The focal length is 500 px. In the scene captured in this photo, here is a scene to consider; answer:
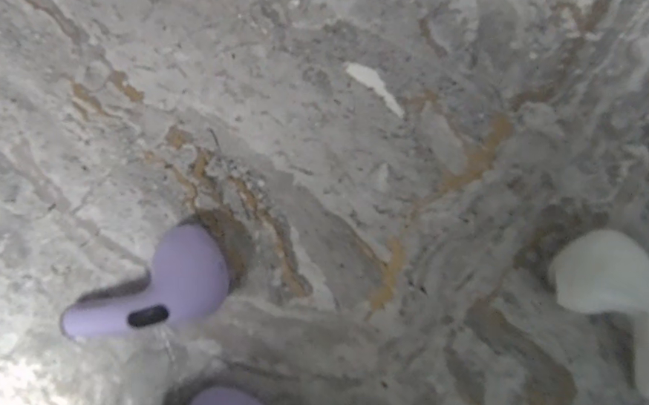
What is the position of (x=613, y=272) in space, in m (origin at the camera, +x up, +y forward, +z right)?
(-0.011, 0.101, 0.050)

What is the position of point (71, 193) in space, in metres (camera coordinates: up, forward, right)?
(0.002, 0.094, -0.052)

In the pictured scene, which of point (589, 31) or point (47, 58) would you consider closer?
point (47, 58)

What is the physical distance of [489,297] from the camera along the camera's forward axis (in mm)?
109

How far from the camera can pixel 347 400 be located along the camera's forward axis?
0.104 metres

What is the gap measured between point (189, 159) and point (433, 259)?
2.08 inches

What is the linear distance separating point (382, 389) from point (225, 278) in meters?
0.039

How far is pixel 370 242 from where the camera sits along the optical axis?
105 millimetres

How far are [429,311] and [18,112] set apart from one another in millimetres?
92

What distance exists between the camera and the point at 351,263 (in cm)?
10.4

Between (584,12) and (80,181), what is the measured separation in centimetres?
10.9

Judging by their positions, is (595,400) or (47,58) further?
(595,400)

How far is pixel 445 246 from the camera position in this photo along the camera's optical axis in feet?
0.353

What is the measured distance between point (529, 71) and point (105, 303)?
9.5cm

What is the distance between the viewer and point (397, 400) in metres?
0.106

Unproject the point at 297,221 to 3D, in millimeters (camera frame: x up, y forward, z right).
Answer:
(-3, 102, -7)

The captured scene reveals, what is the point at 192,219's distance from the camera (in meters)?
0.098

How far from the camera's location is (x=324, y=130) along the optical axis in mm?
103

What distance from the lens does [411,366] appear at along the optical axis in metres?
0.106

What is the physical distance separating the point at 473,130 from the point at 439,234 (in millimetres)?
21
